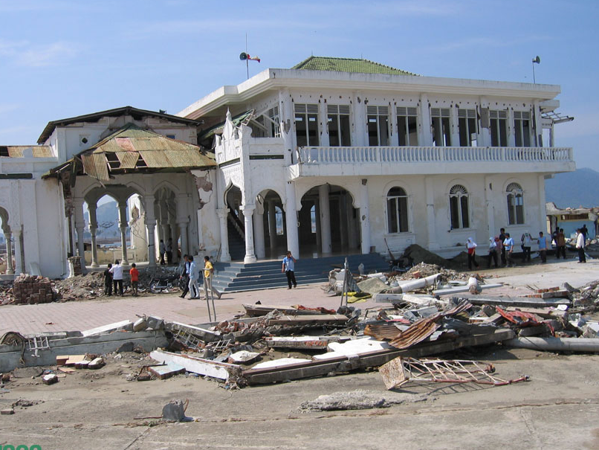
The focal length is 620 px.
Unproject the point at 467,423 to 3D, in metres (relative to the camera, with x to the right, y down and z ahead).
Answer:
(2.05, 2.43, 7.62)

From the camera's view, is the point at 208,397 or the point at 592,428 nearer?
the point at 592,428

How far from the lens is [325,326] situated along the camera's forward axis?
43.3ft

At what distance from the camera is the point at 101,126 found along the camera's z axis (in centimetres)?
2826

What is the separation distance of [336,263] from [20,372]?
14.4 m

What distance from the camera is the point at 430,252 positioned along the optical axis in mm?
27310

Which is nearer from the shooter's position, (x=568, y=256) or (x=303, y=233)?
(x=568, y=256)

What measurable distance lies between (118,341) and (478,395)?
7346mm

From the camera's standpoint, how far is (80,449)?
738 centimetres

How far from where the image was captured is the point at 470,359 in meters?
11.2

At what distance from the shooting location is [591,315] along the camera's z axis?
46.6ft

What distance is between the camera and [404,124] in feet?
97.9

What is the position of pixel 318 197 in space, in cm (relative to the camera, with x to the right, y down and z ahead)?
(105, -152, 3433)

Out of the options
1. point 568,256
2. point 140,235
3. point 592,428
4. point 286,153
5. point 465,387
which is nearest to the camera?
point 592,428

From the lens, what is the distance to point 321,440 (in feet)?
23.8

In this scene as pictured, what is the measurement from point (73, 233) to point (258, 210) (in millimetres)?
8081

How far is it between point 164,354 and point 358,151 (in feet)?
52.4

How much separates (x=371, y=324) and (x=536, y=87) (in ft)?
75.0

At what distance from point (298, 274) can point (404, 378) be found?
14094mm

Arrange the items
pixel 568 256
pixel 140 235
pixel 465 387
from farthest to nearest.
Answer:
pixel 140 235 > pixel 568 256 > pixel 465 387

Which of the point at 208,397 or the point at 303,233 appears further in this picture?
the point at 303,233

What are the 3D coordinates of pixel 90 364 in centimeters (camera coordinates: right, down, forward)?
(-397, 265, 1176)

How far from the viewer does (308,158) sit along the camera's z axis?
24.6 m
